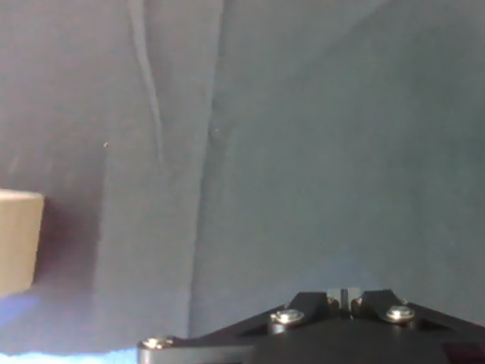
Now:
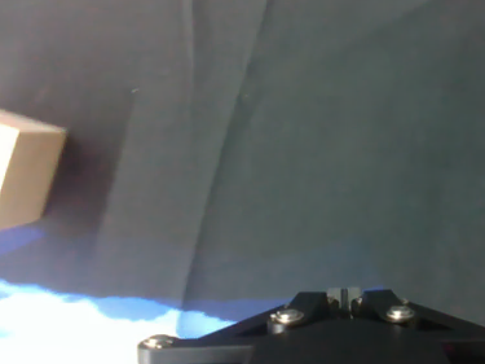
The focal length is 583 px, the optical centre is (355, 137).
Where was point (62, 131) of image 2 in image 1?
[39, 196]
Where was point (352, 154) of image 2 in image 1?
[326, 169]
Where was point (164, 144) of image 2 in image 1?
[142, 191]
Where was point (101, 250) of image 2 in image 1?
[96, 307]
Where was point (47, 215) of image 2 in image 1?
[38, 282]
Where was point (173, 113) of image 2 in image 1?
[146, 160]
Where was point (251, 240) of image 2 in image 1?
[242, 270]
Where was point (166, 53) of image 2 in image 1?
[130, 104]
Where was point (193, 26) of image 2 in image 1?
[152, 73]
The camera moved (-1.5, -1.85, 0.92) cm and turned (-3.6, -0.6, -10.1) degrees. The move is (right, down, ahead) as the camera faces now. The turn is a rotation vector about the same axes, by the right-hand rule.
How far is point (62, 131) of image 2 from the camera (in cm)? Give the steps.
In image 1: (39, 196)
Lens distortion: small
Without the rotation = (39, 196) rotated by (3.6, 0.6, 10.1) degrees = (45, 104)
Shift in y = 104 - 131 = -27 px
Pixels from centre = 104 - 137 = -33 px
Depth = (focal length · move down - pixels from centre · move ahead) / shift = (583 · (-1.85) - (-33) · 0.92) / (-27) = (-1078.55 - (-30.36)) / (-27) = -1048.19 / (-27) = 38.8 cm
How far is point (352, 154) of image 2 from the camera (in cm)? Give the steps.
In image 1: (326, 169)
Lens distortion: small
Without the rotation = (326, 169) rotated by (3.6, 0.6, 10.1) degrees = (330, 127)
Shift in y = 127 - 154 = -27 px
Pixels from centre = 127 - 137 = -10 px
Depth = (focal length · move down - pixels from centre · move ahead) / shift = (583 · (-1.85) - (-10) · 0.92) / (-27) = (-1078.55 - (-9.2)) / (-27) = -1069.35 / (-27) = 39.6 cm
